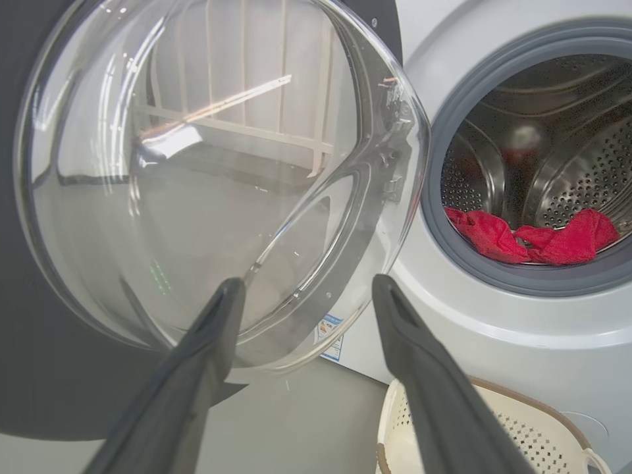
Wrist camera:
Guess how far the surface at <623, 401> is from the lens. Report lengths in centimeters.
43.4
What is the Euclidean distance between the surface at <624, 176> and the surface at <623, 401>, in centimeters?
42.5
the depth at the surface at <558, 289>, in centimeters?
43.6
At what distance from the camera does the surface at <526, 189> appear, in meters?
0.691
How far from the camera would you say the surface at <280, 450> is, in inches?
20.2
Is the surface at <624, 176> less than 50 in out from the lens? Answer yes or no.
Yes.
